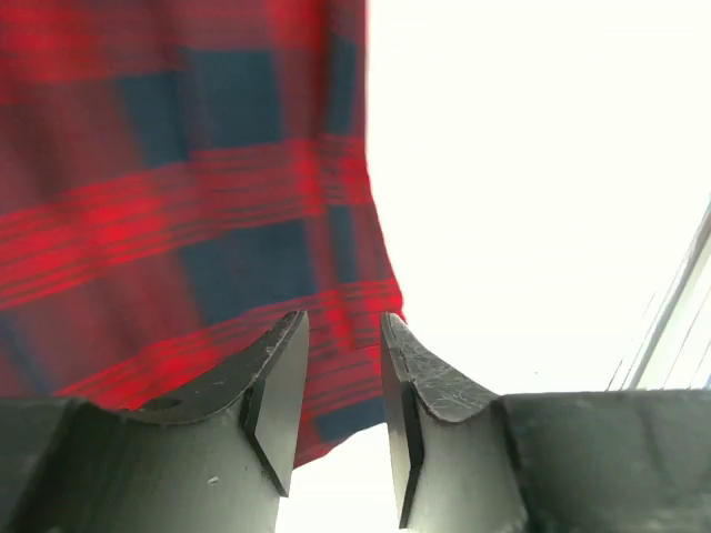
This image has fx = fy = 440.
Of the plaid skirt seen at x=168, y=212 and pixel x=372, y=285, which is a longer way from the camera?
pixel x=372, y=285
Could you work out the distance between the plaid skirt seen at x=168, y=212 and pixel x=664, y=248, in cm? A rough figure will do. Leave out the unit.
36
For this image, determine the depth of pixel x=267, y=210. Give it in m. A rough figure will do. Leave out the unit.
0.22
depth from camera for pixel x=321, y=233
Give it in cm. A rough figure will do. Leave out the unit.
23
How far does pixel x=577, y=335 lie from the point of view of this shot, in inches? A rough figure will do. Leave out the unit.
12
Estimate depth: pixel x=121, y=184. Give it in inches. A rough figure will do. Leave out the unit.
8
